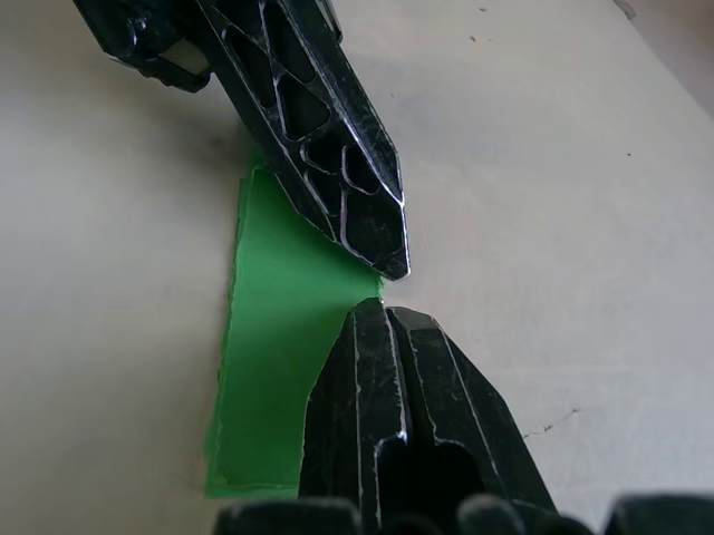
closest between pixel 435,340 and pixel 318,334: Pixel 435,340.
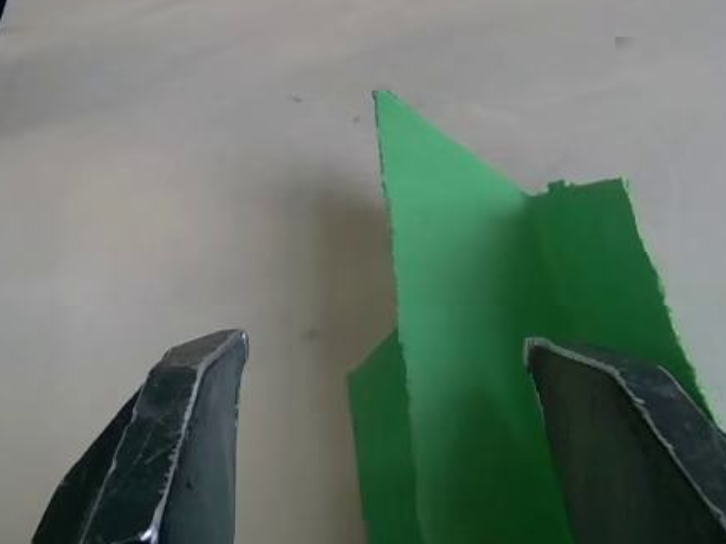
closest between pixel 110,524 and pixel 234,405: Pixel 110,524.
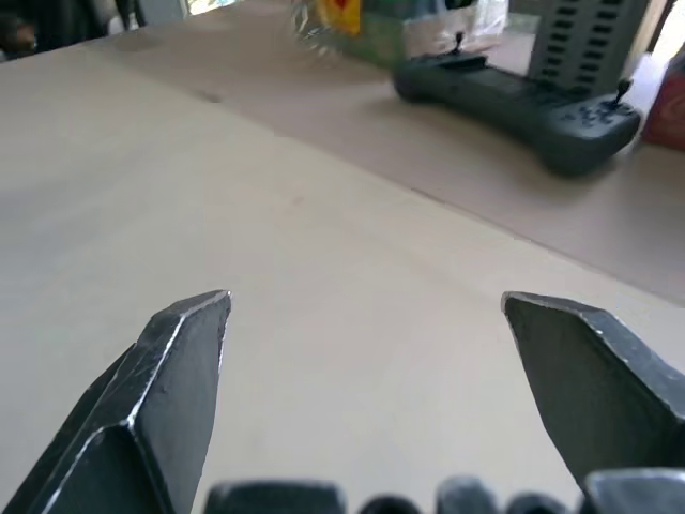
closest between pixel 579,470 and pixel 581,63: Pixel 579,470.
